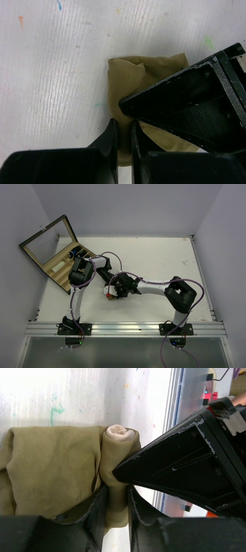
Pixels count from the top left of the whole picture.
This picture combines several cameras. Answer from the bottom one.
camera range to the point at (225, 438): 0.08m
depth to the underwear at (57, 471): 0.10m
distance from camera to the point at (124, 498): 0.14m
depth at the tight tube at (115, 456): 0.13m
